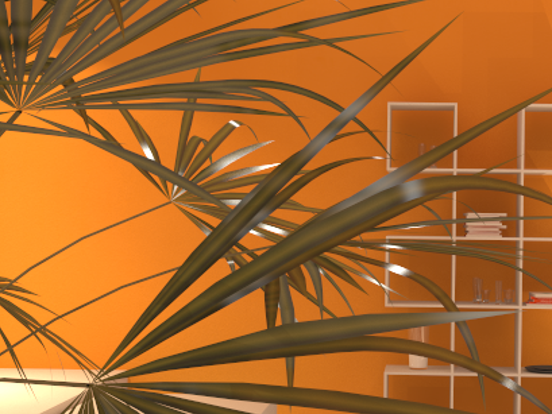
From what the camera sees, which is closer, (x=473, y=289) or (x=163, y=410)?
(x=163, y=410)

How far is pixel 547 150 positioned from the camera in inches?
286

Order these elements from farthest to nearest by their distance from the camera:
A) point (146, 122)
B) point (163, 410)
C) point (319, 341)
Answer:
point (146, 122)
point (163, 410)
point (319, 341)

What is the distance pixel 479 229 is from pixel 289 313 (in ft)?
15.1

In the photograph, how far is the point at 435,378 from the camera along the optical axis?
7.34 meters

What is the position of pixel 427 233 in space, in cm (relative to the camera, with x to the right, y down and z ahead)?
(93, 17, 736)

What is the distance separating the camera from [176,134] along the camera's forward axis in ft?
24.8

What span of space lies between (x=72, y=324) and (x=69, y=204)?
0.75 meters

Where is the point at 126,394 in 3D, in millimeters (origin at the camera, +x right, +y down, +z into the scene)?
(-166, 210, 1359)

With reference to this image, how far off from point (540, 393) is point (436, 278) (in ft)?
3.15

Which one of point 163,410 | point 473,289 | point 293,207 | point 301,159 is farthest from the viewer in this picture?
point 473,289

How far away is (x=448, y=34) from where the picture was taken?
24.1 ft

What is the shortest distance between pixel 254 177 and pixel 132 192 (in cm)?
445

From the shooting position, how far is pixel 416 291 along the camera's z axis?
24.1 feet

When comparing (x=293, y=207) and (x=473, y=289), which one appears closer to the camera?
(x=293, y=207)

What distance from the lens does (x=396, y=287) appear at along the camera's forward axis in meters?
7.38

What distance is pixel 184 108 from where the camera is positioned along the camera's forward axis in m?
1.99

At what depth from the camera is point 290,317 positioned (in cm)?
250

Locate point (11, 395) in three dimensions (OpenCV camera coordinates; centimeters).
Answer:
(-139, 100, 650)

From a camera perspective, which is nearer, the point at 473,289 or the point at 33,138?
the point at 473,289

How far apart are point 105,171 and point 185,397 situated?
163 cm

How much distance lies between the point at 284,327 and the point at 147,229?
251 inches

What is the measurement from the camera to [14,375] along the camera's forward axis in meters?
7.33
